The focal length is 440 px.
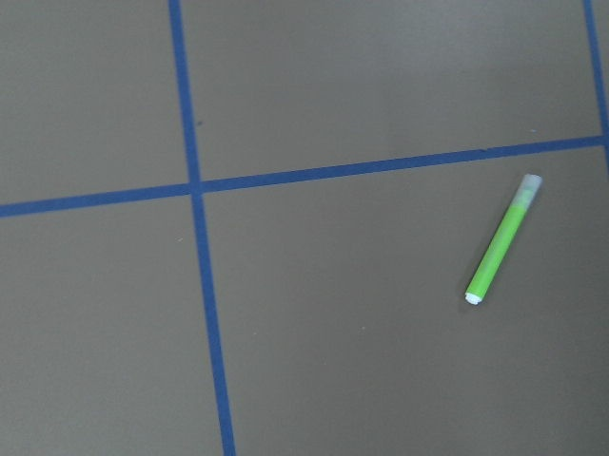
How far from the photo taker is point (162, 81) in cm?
38.1

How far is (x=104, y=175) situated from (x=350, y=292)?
0.234 metres

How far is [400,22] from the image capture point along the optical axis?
0.415 metres

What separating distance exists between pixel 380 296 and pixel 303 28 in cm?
25.3

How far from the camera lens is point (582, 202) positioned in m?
0.432

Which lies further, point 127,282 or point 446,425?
point 446,425

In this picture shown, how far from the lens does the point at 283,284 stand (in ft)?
1.270

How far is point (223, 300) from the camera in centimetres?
37.9

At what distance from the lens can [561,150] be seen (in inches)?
17.01

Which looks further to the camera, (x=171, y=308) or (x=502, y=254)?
(x=502, y=254)

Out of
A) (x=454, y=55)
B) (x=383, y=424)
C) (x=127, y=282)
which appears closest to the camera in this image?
(x=127, y=282)

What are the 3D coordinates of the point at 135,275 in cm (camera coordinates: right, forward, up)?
(-14.2, 37.0, -3.9)

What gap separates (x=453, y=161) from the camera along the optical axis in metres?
0.415

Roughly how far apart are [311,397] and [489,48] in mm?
368

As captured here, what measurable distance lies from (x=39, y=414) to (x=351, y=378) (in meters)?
0.259

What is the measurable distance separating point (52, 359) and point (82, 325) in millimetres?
35

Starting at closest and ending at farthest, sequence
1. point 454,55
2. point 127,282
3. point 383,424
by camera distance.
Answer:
point 127,282 → point 383,424 → point 454,55

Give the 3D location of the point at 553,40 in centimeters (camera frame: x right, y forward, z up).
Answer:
(24.7, 43.7, 18.9)

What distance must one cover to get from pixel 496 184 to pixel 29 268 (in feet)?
1.371

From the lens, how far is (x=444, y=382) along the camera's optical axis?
1.322 ft

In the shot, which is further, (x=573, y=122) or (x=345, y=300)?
(x=573, y=122)

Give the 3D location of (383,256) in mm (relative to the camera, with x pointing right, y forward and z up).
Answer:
(71, 401, -24)

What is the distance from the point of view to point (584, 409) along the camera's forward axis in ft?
1.381
